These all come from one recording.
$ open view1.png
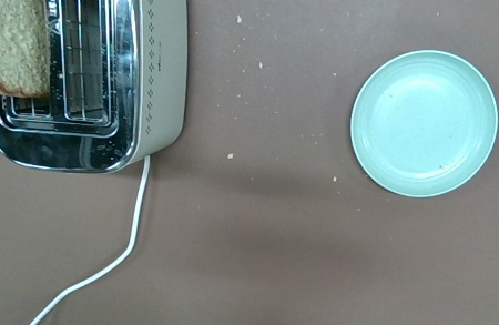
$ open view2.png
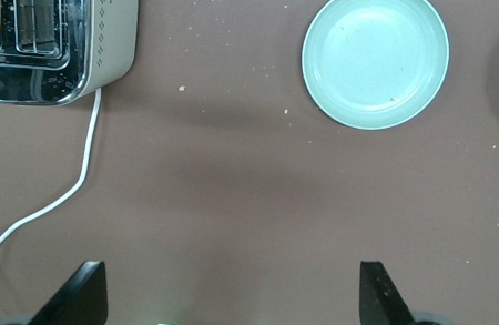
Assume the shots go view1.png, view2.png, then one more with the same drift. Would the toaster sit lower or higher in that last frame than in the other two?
higher
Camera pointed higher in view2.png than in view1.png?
no
